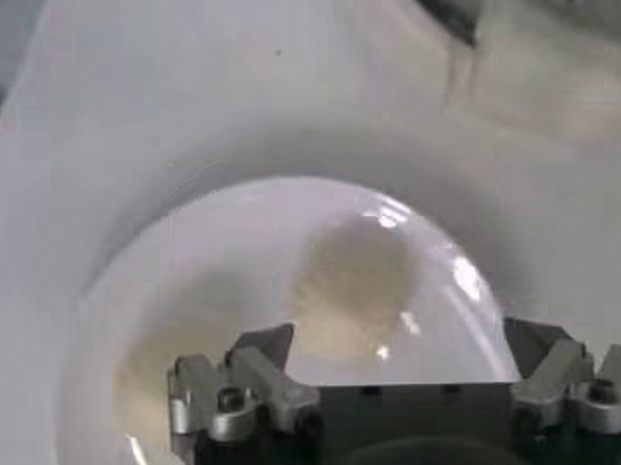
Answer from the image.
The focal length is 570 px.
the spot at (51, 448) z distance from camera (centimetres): 41.5
